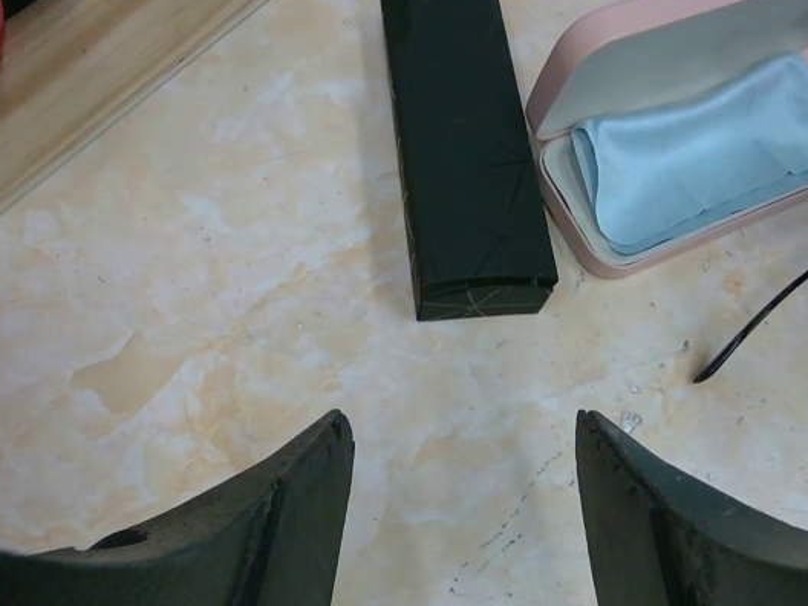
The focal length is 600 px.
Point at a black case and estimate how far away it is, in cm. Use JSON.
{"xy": [481, 257], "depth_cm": 21.9}
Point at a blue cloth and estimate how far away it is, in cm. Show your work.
Location: (672, 169)
Opposite edges: (694, 100), (732, 213)
Size in pixels = sqrt((732 - 694)**2 + (213 - 100)**2) = 119 px
Real size ~ 5.5 cm
Depth = focal length * real size / size in pixels = 600 * 5.5 / 119 = 27.7 cm
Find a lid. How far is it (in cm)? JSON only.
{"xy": [655, 49], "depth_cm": 22.4}
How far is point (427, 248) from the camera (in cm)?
21.8
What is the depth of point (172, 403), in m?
0.231
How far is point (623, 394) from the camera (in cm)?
24.9
